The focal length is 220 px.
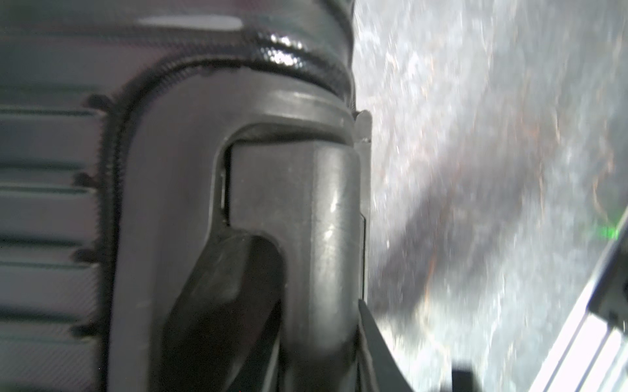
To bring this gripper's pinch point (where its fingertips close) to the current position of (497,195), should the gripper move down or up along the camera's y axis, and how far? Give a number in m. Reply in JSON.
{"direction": "up", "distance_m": 0.046}

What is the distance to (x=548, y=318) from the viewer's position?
25.8 centimetres

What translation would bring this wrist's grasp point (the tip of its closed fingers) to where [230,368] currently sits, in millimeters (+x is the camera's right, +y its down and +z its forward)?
(-38, 23, 2)

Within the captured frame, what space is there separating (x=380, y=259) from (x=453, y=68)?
0.775ft

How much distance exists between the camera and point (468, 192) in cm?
26.4

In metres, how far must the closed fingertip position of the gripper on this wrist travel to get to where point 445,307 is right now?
0.240

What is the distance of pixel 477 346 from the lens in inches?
10.20

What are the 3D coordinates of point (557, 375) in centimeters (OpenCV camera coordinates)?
(28.4, 20.3, 25.7)

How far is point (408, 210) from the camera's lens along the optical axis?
0.871 ft

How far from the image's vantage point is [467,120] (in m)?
0.267

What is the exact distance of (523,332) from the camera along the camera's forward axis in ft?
0.847

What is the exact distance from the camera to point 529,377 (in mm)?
257

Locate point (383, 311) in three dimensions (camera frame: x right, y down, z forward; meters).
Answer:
(0.081, 0.134, 0.263)

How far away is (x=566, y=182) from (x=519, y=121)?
0.288ft

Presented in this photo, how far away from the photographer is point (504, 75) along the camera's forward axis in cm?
26.7

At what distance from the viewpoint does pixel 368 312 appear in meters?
0.084

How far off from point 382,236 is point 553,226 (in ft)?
0.662

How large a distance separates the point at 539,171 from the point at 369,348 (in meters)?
0.324

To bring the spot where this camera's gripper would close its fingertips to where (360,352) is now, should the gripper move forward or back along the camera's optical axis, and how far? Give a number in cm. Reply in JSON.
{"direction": "back", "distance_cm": 2.0}

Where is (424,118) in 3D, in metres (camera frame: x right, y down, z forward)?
(0.133, -0.084, 0.268)

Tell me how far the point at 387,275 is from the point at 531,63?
298mm

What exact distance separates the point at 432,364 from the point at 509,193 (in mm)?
212
